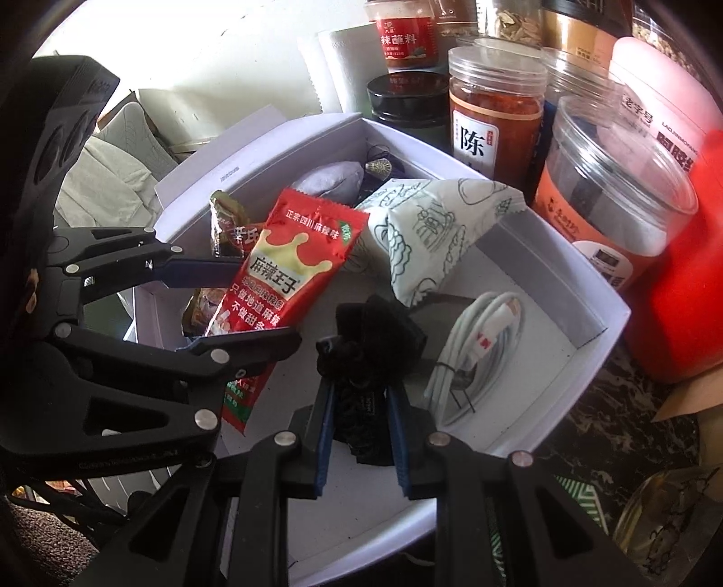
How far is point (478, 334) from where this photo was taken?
11.1cm

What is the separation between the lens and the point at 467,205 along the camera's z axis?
11.7 cm

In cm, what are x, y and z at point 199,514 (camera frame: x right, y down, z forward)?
(-3.5, 4.7, 4.0)

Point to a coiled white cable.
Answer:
[475, 361]

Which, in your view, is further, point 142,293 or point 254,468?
point 142,293

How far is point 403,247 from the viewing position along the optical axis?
4.50 inches

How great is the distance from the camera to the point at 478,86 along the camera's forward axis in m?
0.104

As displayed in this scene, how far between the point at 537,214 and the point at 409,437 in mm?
136

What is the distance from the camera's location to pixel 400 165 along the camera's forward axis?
184 mm

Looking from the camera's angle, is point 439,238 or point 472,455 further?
point 439,238

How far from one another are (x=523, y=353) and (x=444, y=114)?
0.172 meters

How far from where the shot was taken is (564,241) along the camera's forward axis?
0.108m

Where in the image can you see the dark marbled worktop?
(601, 433)

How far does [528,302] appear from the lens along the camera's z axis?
0.150 metres

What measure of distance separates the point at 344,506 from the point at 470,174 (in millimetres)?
202

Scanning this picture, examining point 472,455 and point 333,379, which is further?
point 333,379

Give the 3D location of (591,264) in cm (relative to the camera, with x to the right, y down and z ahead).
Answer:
(11.4, -1.9, 10.0)

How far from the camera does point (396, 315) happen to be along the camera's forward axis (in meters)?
0.115

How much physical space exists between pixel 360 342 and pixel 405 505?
0.098 m
